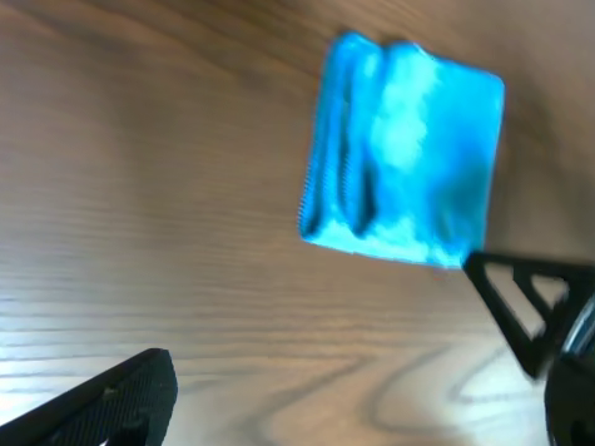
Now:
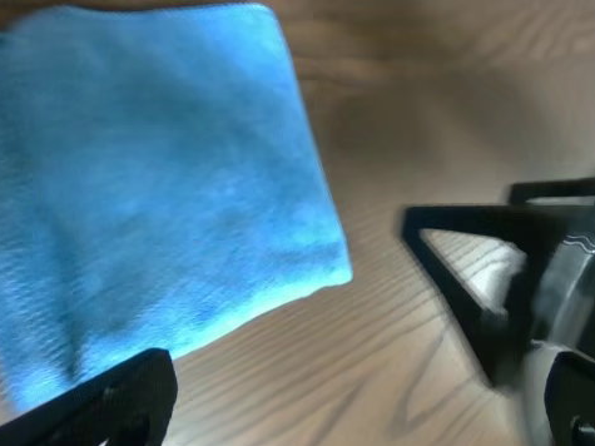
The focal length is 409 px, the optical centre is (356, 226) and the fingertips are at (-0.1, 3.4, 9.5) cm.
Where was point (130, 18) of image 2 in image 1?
[441, 63]
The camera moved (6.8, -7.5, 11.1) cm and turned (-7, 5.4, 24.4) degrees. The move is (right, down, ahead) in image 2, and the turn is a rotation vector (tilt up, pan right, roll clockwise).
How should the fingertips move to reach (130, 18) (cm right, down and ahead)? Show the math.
Same point in image 1: (441, 63)
Lens distortion: small
With the camera's turn undone = (441, 63) rotated by (7, -5.4, -24.4) degrees = (317, -9)
Parallax in x = 317 − 130 = 187 px
Pixels from centre = 317 − 356 = -39 px
Depth = (focal length × move right − pixels from centre × move ahead) ÷ parallax = (409 × 6.8 − (-39) × 11.1) ÷ 187 = (2781.2 − (-432.9)) ÷ 187 = 3214.1 ÷ 187 = 17.2 cm
Right of the camera ≈ -9.6 cm
Down from the camera ≈ -8.9 cm
Offset = (right, down, depth) − fingertips = (-9.6, -8.9, 17.2) − (-0.1, 3.4, 9.5) = (-9.5, -12.3, 7.7) cm
Between the fingers? no
